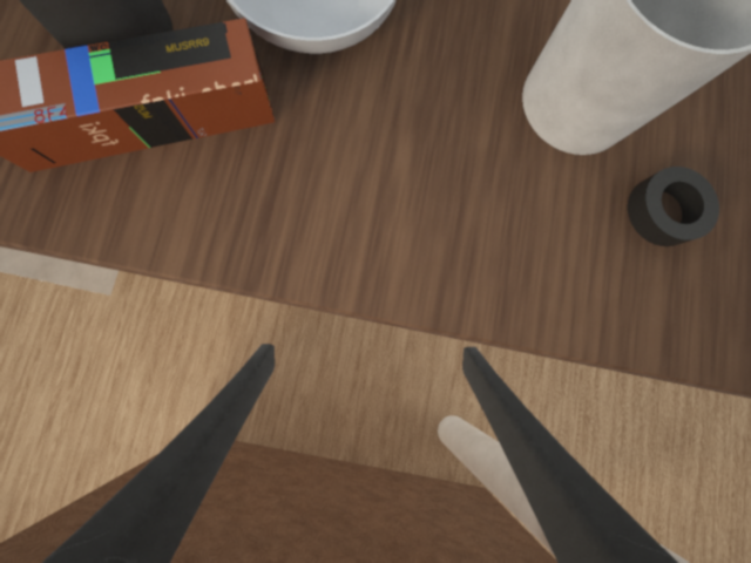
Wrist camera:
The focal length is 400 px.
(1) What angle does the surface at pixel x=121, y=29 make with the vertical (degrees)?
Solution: about 0 deg
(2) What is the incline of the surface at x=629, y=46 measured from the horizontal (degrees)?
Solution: about 89 deg
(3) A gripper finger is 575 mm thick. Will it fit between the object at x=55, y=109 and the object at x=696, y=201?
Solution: no
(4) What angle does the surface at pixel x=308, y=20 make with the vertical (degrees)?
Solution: about 90 deg
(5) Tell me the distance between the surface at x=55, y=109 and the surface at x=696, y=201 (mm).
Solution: about 426 mm
